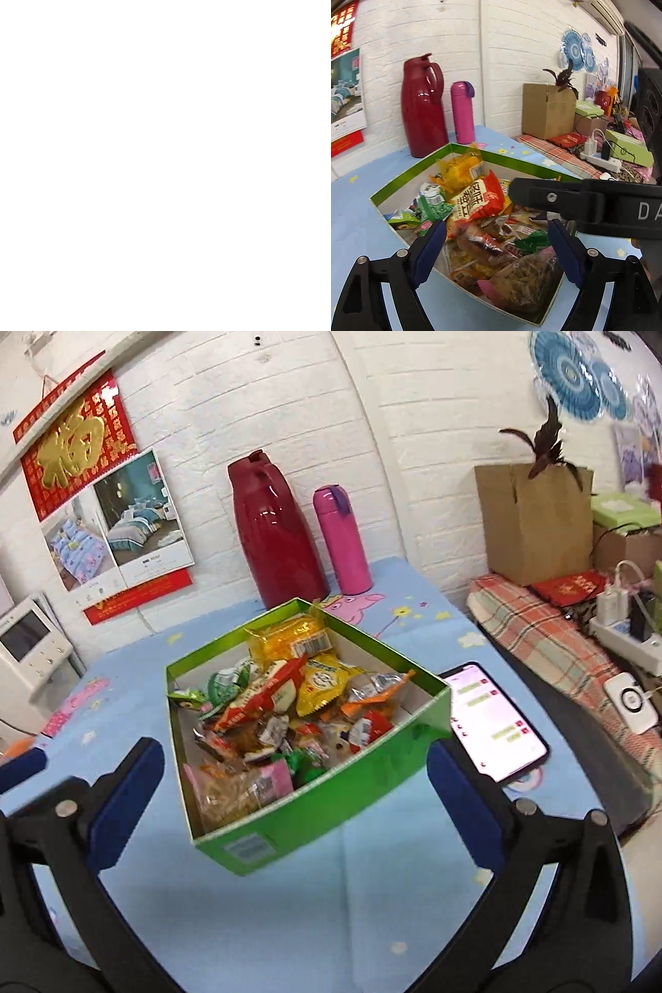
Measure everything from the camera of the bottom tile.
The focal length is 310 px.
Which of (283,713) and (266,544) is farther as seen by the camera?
(266,544)

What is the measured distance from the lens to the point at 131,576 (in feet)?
2.011

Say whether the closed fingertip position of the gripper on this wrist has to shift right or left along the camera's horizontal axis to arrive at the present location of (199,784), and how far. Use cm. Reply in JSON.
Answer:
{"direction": "left", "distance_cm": 7.7}

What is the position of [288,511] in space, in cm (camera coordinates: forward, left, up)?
(46.7, 6.5, 24.5)

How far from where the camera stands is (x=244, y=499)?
0.485 m

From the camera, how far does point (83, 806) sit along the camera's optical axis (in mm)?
57

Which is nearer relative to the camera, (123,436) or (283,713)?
(283,713)

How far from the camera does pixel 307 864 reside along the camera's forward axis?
0.200 m

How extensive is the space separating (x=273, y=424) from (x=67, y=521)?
0.551 m

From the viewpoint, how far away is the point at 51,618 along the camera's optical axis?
64.1cm

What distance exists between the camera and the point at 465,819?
7.8 centimetres

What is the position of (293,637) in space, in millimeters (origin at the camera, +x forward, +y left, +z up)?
(347, 42, 28)

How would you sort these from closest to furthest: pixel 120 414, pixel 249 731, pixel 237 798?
pixel 237 798, pixel 249 731, pixel 120 414

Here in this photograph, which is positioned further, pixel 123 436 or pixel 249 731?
pixel 123 436

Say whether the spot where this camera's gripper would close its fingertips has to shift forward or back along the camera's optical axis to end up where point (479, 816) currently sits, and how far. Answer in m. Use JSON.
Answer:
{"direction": "back", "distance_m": 0.058}

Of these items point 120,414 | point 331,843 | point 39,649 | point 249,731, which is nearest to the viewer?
point 331,843

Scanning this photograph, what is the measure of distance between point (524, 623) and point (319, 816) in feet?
1.577

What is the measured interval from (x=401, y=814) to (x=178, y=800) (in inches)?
8.68

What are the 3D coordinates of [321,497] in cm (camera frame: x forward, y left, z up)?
(47.3, 1.0, 27.5)

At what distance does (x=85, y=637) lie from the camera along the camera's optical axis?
0.706 metres

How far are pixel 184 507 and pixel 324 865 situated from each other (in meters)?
0.683

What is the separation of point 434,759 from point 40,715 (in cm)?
94.5

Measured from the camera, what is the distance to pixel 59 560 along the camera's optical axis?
1.811ft

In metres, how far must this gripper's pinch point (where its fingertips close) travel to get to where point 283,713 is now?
0.147

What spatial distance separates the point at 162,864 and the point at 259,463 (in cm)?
58.0

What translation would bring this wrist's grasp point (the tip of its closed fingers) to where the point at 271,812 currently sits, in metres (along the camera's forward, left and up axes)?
(0.046, 0.020, -0.061)

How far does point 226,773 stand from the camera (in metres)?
0.212
